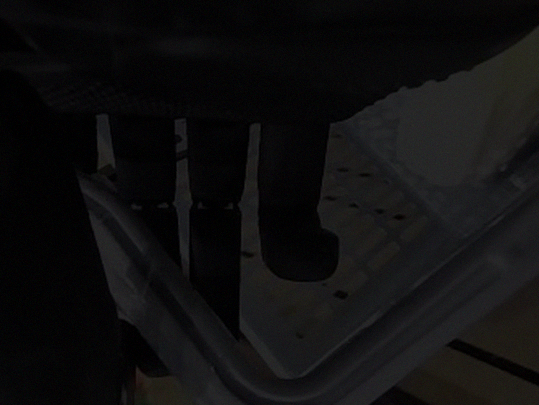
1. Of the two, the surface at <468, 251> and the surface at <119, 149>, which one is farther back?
surface at <119, 149>
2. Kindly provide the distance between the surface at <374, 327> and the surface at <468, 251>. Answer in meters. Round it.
0.03
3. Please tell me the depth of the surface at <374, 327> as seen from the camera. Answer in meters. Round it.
0.12
